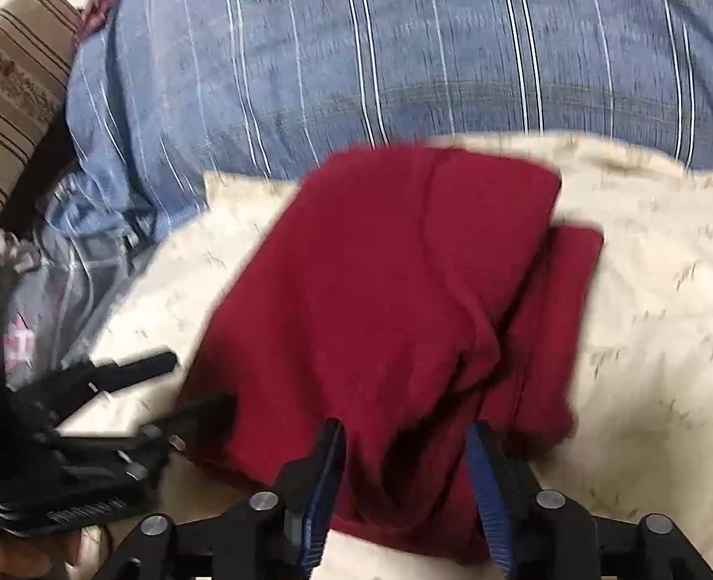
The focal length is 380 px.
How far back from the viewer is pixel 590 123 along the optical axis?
278mm

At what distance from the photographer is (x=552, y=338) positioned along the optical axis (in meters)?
0.160

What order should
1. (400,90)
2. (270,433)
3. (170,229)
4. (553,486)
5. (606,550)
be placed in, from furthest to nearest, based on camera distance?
(170,229) > (400,90) > (270,433) > (553,486) > (606,550)

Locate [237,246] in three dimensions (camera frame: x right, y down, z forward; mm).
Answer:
(-123, -46, 375)

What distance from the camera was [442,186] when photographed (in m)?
0.205

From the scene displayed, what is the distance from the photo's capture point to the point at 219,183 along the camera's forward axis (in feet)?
1.448

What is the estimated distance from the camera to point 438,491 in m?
0.130

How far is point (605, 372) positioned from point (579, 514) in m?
0.117

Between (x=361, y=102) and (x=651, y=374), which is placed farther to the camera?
(x=361, y=102)

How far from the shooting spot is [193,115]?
434 mm

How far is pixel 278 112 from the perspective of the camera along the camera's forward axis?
393 millimetres

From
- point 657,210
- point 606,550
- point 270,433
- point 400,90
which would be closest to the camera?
point 606,550

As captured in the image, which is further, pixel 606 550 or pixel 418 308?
pixel 418 308

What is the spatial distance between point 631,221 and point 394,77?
25.5 centimetres

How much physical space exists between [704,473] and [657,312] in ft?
0.321

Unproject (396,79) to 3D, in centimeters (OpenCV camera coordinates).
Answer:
(3.3, -21.1, 33.4)

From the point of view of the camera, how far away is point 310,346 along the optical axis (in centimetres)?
18.0

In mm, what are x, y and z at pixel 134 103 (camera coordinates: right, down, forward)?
(-355, -299, 469)

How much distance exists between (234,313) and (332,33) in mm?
317

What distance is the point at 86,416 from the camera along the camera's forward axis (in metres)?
0.265

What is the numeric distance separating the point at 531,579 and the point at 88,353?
0.484 meters

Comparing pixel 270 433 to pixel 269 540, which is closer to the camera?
pixel 269 540

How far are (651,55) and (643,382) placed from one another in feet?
0.987
